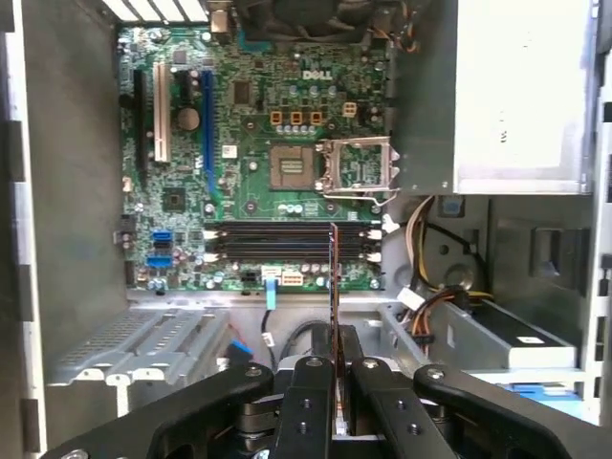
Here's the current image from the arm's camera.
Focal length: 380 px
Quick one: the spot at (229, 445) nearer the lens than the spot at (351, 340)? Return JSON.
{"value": true}
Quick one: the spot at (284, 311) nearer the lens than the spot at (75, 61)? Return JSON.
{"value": false}
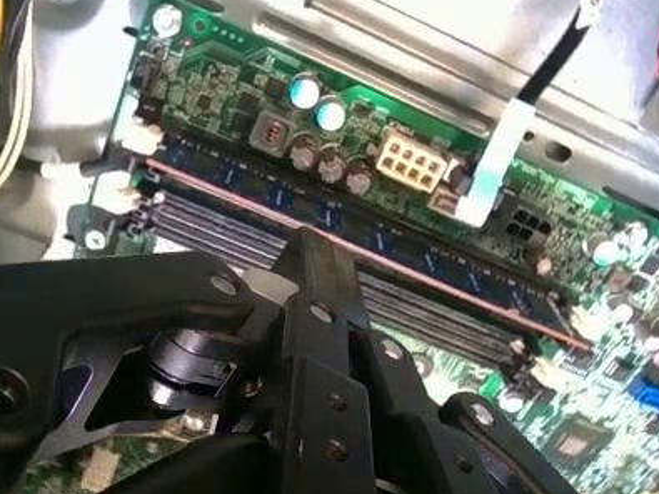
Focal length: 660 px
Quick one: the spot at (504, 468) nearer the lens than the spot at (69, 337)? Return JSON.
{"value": false}
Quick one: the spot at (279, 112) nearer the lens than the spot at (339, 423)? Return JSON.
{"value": false}
